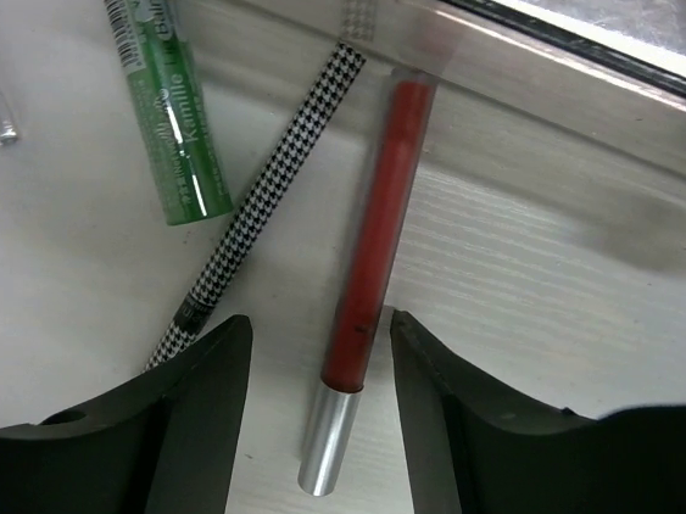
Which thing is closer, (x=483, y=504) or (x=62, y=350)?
(x=483, y=504)

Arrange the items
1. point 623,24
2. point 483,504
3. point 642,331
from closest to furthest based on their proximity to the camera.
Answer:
point 483,504 < point 623,24 < point 642,331

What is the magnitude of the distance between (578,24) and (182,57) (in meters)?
0.105

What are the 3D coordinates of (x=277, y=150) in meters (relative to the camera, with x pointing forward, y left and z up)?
(0.137, 0.019, 0.030)

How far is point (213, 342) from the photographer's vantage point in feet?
0.374

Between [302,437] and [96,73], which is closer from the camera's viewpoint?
[96,73]

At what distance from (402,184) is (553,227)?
4.8 cm

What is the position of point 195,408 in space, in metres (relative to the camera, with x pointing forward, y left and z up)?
(0.090, 0.028, -0.029)

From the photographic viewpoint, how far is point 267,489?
0.167 meters

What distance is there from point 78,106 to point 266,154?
0.184 feet

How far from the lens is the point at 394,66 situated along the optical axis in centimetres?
13.3

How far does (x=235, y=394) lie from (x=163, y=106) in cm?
7.7

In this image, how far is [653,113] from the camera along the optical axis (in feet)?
0.442

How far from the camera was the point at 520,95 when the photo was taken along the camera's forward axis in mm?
134

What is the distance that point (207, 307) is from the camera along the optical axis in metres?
0.148

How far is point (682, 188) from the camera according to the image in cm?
13.9

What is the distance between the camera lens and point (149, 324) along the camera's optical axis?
154mm

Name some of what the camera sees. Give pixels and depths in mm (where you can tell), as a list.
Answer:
- white bench [43, 246]: 148 mm
- clear plastic drawer wall [530, 76]
- slanted black-and-white houndstooth pencil [268, 197]: 140 mm
- short green plastic stick [165, 100]: 124 mm
